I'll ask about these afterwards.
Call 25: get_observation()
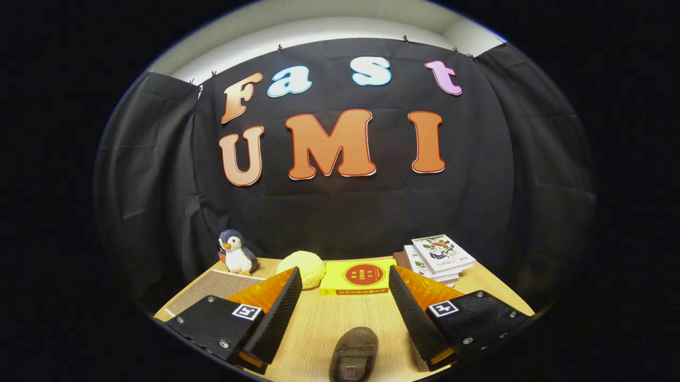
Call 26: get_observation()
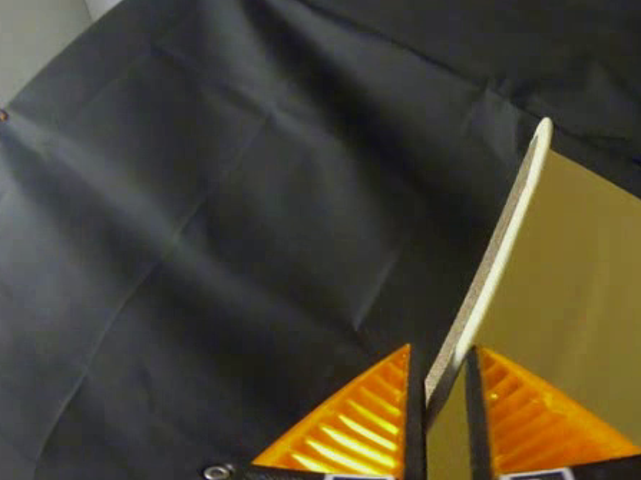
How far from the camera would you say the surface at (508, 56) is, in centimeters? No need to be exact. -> approximately 76 cm
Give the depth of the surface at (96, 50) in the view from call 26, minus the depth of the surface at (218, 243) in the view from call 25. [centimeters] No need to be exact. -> 13 cm
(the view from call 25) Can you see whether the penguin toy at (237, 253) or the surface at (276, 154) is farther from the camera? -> the surface at (276, 154)
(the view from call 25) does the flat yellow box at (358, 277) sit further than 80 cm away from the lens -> no
